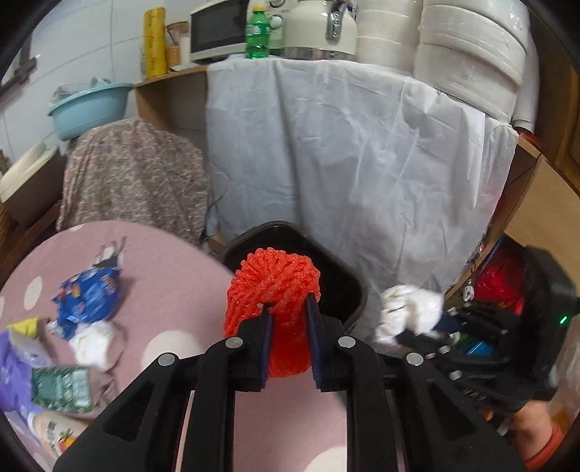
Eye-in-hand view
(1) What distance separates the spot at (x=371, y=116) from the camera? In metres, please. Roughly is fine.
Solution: Approximately 0.33 metres.
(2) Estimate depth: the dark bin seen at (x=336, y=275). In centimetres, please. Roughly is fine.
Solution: I'd say 48 centimetres.
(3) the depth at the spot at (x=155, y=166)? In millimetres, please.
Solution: Looks like 619 millimetres.
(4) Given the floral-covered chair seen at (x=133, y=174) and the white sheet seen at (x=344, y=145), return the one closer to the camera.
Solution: That's the white sheet.
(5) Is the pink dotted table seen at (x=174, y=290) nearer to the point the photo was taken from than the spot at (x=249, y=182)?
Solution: yes
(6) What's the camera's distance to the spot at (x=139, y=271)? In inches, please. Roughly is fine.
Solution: That's 9 inches.
